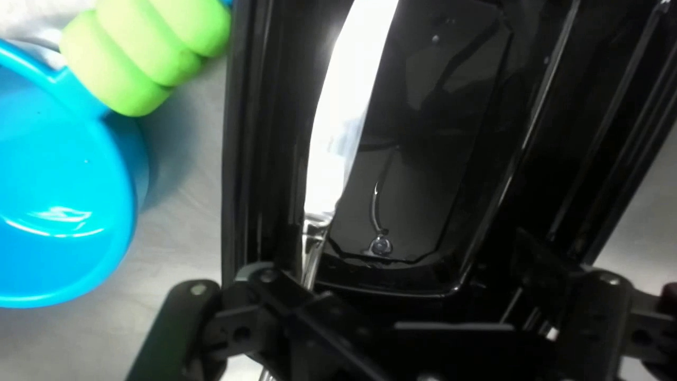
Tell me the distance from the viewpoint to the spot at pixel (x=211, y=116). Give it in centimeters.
about 19 cm
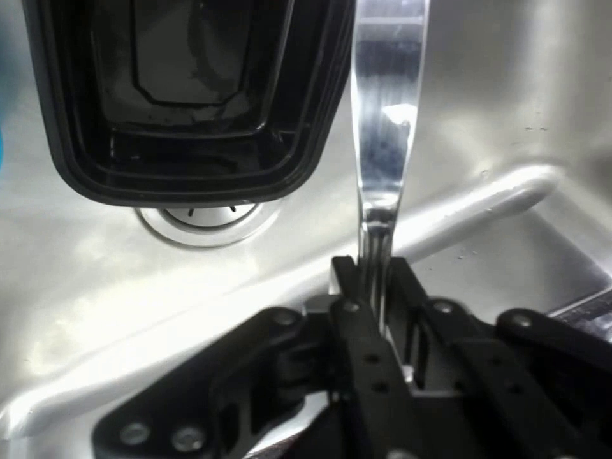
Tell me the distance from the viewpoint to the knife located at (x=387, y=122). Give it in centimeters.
about 14 cm
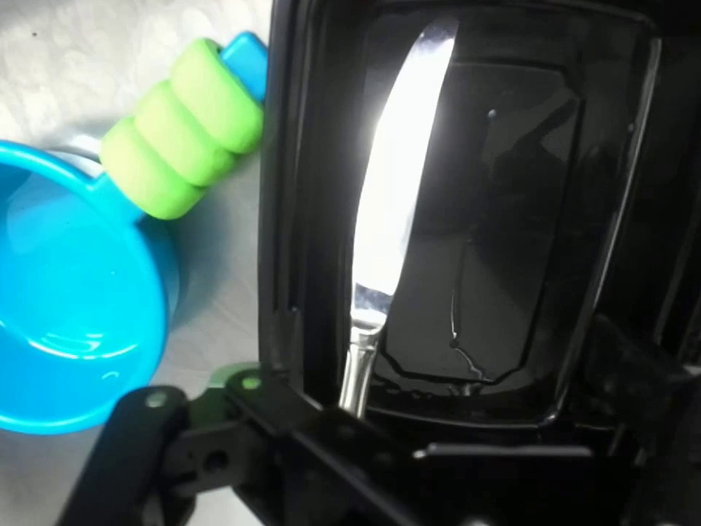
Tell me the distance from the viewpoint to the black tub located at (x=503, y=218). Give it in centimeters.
about 21 cm
